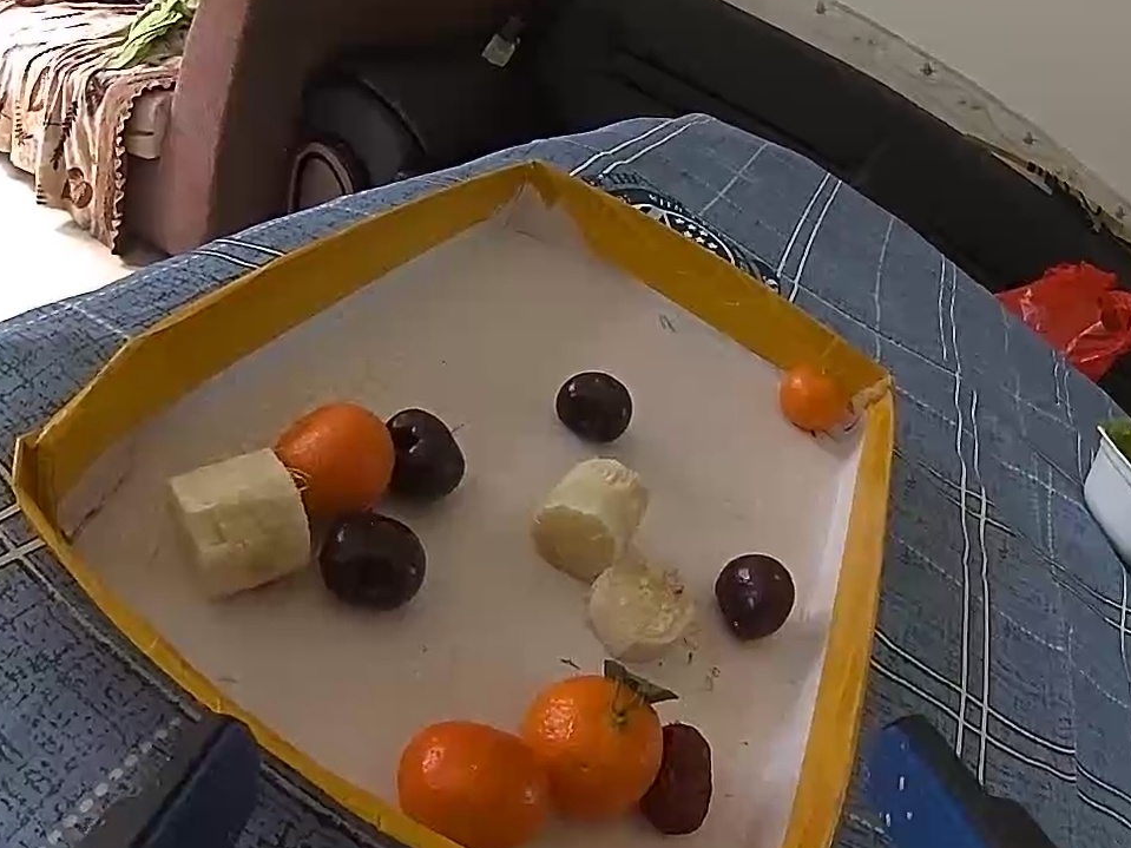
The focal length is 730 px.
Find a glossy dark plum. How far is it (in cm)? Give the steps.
Location: (428, 461)
Endpoints: (425, 410), (428, 501)
Apparent size = sqrt((428 - 425)^2 + (501 - 410)^2) = 91 px
Real size ≈ 2.9 cm
Depth = focal length * real size / apparent size = 730 * 2.9 / 91 = 23.3 cm
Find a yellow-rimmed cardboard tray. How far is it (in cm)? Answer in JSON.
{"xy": [461, 301], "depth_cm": 31.5}
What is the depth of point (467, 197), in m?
0.328
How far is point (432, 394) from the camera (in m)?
0.271
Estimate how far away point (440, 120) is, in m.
1.201
